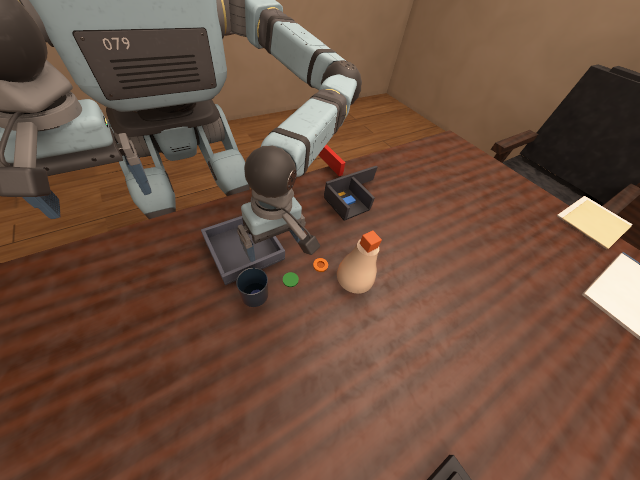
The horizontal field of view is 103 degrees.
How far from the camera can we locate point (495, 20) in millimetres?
2256

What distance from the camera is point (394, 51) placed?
10.182 feet

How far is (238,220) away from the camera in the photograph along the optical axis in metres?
0.777

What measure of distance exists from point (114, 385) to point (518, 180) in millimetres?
1573

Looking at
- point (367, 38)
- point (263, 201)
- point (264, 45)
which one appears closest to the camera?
point (263, 201)

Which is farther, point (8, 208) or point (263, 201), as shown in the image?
point (8, 208)

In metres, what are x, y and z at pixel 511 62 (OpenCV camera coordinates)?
(1.709, -1.584, 2.269)

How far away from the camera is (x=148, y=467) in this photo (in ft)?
1.479

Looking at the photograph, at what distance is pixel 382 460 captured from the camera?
1.616 ft

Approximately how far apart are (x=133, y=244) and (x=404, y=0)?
355.7cm

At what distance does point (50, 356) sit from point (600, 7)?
11.011 feet

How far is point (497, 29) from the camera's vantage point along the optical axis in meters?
2.267

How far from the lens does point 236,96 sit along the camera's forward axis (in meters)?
2.488

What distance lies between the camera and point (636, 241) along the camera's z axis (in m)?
1.486

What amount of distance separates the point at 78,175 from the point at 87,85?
1767mm

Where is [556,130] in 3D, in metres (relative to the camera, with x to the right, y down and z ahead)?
(1.368, -0.633, 1.470)

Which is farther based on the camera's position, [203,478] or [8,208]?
[8,208]

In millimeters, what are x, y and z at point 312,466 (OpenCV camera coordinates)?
(-14, 424, 476)

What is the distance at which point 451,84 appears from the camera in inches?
108.62

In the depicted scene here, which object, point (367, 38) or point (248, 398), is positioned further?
point (367, 38)

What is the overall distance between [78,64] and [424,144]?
127.5 centimetres

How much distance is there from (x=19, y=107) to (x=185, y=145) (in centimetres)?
87.6

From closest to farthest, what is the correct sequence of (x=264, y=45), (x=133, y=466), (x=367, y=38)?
(x=133, y=466), (x=264, y=45), (x=367, y=38)
